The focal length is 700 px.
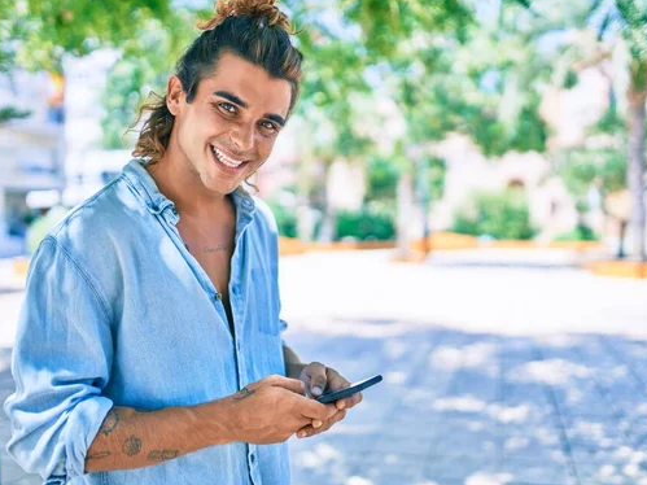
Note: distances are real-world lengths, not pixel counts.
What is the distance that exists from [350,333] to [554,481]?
5.49 meters

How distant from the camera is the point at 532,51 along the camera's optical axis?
653 inches

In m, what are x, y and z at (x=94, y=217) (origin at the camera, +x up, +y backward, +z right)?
(0.05, -1.29, -0.42)

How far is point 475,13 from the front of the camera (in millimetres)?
3875

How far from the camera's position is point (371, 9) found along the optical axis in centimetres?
336

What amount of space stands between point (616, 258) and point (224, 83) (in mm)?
20494

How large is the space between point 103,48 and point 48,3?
3971mm

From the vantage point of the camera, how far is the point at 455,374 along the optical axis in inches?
274

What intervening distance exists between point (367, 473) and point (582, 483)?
1.27 meters

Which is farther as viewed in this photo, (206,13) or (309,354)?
(309,354)

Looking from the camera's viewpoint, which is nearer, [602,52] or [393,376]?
[393,376]

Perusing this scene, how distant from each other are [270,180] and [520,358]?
30.7 metres

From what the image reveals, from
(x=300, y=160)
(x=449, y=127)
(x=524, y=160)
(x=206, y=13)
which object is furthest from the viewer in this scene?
(x=524, y=160)

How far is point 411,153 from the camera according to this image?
2060 cm

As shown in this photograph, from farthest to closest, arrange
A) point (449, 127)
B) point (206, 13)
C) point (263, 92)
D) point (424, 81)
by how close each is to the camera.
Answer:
point (449, 127)
point (424, 81)
point (206, 13)
point (263, 92)

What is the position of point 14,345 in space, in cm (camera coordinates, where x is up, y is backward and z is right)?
(-18, -120, -53)

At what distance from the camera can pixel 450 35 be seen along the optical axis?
30.0 ft

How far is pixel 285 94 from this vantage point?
4.94ft

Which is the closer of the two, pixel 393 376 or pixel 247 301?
pixel 247 301

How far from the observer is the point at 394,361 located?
7.68 m

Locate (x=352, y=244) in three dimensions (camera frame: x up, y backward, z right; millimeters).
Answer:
(-83, -29576, 1211)

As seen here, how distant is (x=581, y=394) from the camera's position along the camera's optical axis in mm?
6080

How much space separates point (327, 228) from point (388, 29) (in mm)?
24677
